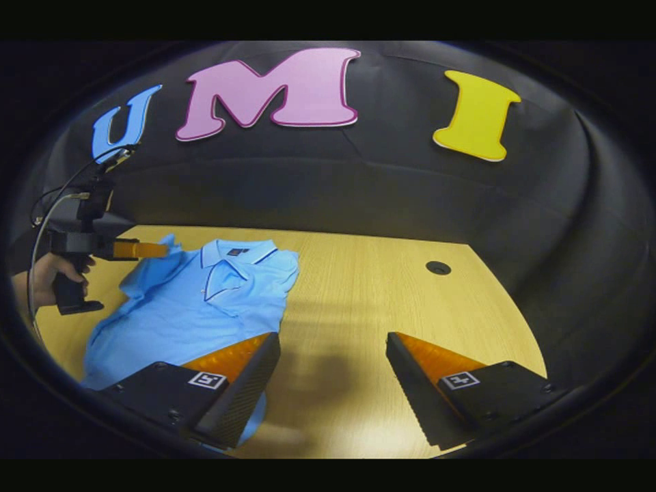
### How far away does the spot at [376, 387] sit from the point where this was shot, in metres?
Around 0.18 m.

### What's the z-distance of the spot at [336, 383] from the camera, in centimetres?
Maybe 19 cm.

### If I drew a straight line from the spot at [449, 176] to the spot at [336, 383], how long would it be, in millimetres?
They're about 483 mm apart.

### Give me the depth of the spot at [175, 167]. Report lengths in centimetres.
Around 38 cm.

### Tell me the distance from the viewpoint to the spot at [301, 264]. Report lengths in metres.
Its depth is about 0.42 m.

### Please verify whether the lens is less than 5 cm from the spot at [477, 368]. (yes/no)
no

